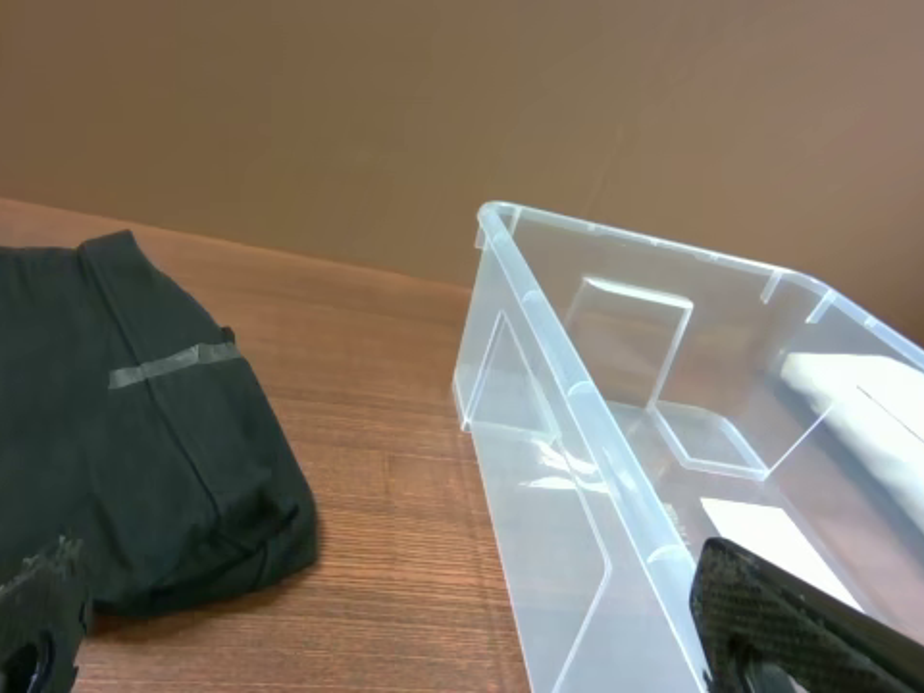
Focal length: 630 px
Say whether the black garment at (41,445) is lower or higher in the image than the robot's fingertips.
Higher.
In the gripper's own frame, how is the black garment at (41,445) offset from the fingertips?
Left by 6.2 inches; down by 3.4 inches; forward by 6.2 inches.
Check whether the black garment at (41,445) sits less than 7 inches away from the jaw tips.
Nope.
